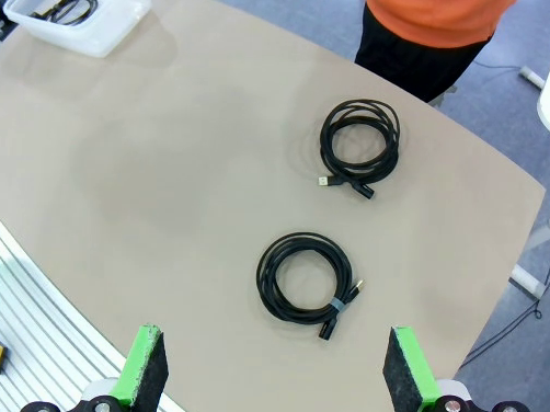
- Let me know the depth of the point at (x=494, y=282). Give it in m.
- Depth: 0.515 meters.
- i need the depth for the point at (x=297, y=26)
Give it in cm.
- About 187.4 centimeters.
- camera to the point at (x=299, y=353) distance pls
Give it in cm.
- Its depth is about 50.7 centimeters.
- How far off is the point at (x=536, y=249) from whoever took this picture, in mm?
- 1378 millimeters.
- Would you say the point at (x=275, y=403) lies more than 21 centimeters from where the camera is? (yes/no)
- yes
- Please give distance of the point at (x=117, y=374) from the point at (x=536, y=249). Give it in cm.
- The distance is about 155.1 centimeters.
